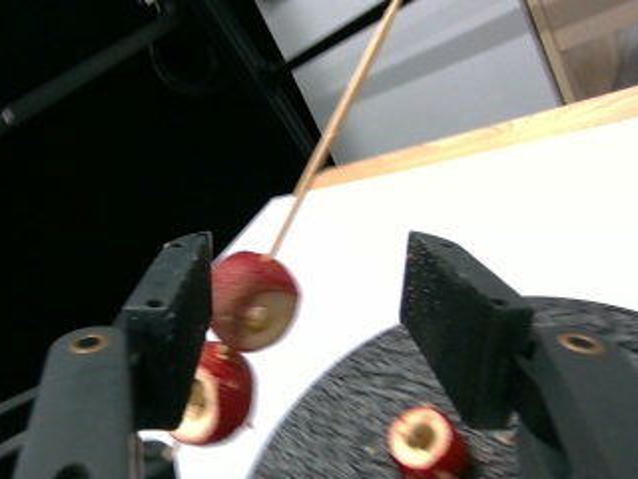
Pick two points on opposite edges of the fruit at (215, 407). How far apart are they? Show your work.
Physical size ≈ 2.8 cm
Opposite edges: (202, 443), (236, 352)
Size in pixels = √((236 - 202)² + (443 - 352)²) = 97 px
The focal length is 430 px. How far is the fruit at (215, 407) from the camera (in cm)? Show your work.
Distance = focal length · physical size / size in pixels = 430 · 2.8 / 97 = 12.4 cm
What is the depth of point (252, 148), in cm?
151.4
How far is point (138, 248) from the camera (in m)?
1.252
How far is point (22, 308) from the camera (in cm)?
105.7
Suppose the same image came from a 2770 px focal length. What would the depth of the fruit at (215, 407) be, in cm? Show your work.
Distance = focal length · physical size / size in pixels = 2770 · 2.8 / 97 = 80.0 cm
